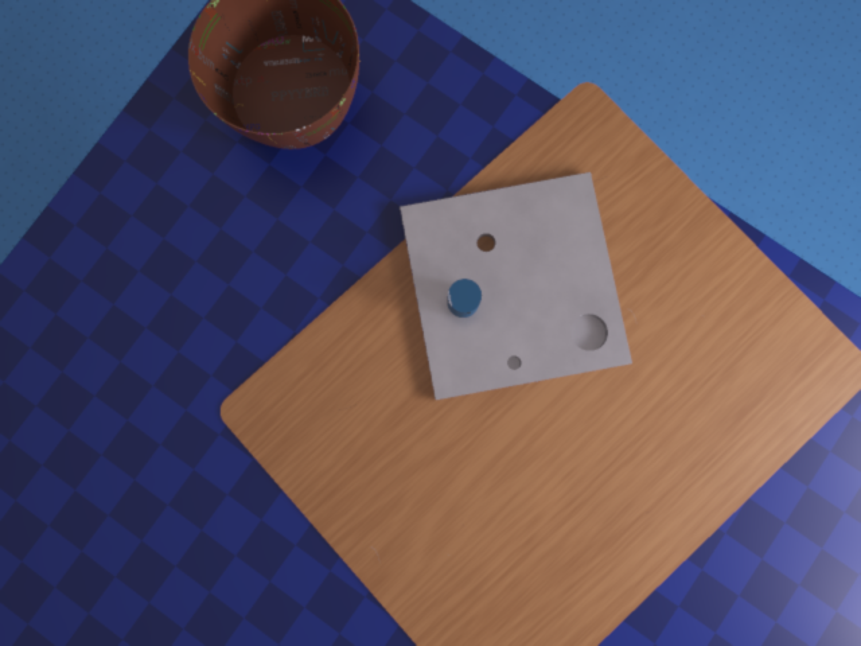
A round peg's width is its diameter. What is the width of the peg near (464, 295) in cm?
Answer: 3cm
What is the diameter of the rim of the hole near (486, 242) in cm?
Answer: 2cm
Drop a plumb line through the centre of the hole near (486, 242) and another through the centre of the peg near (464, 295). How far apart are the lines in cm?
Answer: 6cm
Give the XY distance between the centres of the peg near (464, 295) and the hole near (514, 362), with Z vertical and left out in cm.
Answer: 8cm
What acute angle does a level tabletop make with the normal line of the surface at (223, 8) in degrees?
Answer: 8°
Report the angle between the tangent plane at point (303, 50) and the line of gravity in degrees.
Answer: 90°
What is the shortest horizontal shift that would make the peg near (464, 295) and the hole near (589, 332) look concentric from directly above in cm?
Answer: 12cm
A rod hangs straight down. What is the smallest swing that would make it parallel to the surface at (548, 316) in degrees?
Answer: 90°
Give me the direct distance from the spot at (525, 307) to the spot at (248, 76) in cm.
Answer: 37cm
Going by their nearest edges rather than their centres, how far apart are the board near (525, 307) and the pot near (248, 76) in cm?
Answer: 10cm
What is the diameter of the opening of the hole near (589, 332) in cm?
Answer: 4cm
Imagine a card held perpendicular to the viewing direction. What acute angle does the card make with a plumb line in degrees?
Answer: 83°
